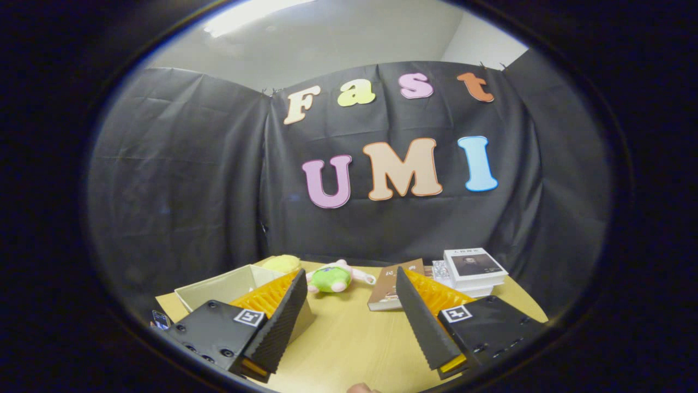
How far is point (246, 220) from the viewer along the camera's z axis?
102.8 cm

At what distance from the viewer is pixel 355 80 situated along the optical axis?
91.5 centimetres

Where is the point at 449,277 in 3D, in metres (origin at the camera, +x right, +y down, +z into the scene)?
(0.293, 0.259, 0.446)

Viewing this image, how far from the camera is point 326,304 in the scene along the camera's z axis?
46.4 centimetres

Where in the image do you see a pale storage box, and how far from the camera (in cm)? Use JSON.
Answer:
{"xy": [229, 286], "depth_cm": 31.9}

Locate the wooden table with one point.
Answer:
[349,338]

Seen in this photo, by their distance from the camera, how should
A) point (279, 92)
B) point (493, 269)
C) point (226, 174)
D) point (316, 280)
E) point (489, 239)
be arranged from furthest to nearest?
1. point (279, 92)
2. point (226, 174)
3. point (489, 239)
4. point (316, 280)
5. point (493, 269)

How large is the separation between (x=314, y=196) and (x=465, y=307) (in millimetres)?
1005

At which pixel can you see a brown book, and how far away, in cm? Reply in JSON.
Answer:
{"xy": [389, 286], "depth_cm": 48.8}

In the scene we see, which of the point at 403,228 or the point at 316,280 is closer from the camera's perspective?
the point at 316,280

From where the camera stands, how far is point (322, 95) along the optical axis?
1009mm

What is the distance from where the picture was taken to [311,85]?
3.428 feet

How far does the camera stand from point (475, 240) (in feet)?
2.322

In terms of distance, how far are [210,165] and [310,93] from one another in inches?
35.17

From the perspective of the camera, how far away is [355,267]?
76.6 cm

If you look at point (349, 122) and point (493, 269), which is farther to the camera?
point (349, 122)

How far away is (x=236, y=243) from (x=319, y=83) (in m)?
1.399

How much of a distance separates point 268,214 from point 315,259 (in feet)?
1.566

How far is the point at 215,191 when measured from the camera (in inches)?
32.10

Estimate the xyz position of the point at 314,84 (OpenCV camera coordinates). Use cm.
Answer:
(-29.7, -103.2, 103.8)
